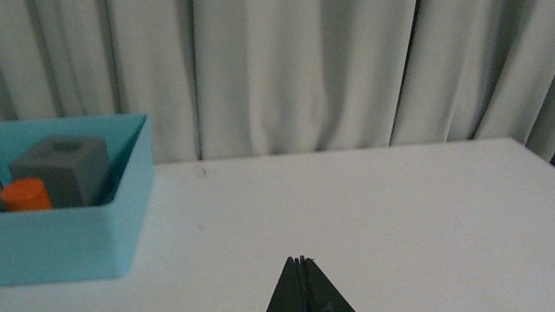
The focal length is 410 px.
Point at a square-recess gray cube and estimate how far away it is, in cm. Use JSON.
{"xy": [72, 165], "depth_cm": 50.7}
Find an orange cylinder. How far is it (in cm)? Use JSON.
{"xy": [25, 195], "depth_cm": 46.0}
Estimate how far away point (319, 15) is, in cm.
58.9
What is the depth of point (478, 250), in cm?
49.6
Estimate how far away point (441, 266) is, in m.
0.47
